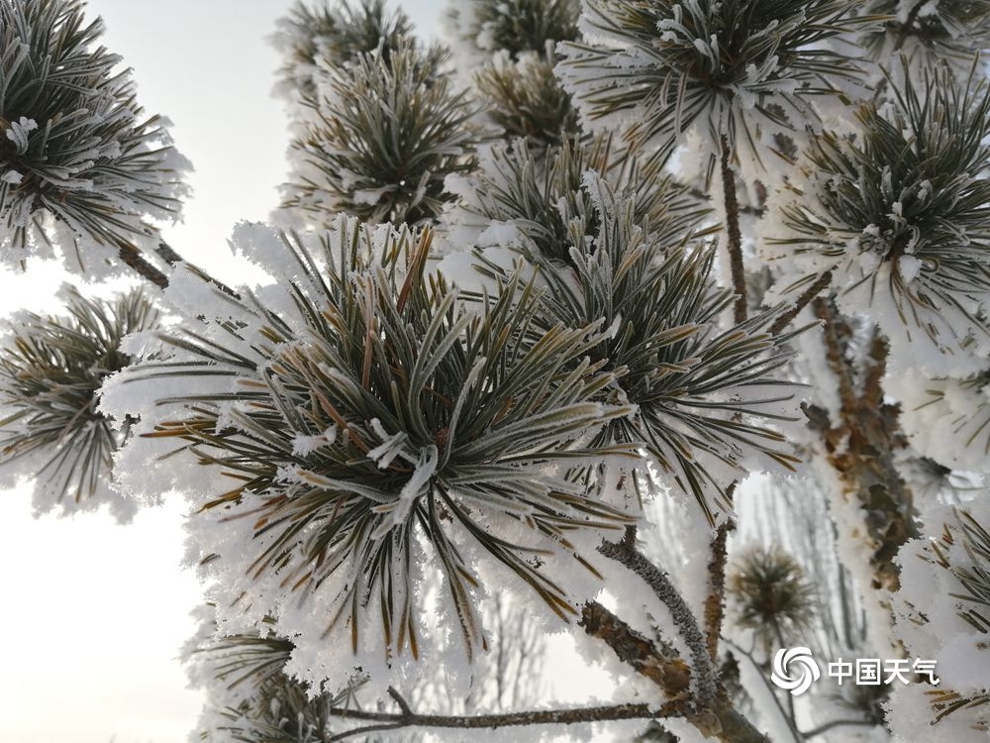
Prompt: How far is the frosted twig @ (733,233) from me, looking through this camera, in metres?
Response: 0.430 metres.

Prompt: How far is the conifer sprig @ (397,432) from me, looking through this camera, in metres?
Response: 0.284 metres.

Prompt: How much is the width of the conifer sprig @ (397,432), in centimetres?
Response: 14.6 centimetres.

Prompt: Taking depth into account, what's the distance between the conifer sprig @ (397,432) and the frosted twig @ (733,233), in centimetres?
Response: 21.2 centimetres.

